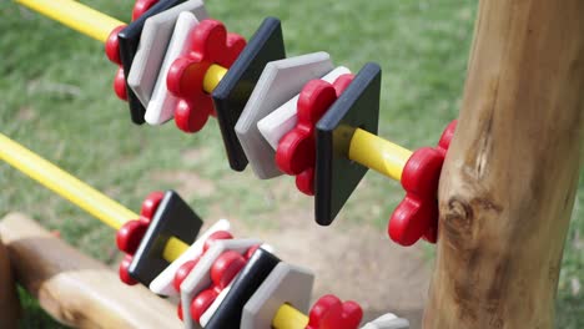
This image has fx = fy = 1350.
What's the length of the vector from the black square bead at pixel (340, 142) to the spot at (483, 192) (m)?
0.149 metres
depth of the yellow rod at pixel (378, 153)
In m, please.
1.159 metres
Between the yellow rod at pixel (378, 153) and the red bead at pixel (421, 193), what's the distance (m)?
0.059 metres
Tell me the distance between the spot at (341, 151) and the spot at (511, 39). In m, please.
0.214 metres
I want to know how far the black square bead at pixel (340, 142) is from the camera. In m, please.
1.152 metres
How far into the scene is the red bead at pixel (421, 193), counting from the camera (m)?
1.123 metres
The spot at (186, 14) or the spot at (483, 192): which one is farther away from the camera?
the spot at (186, 14)
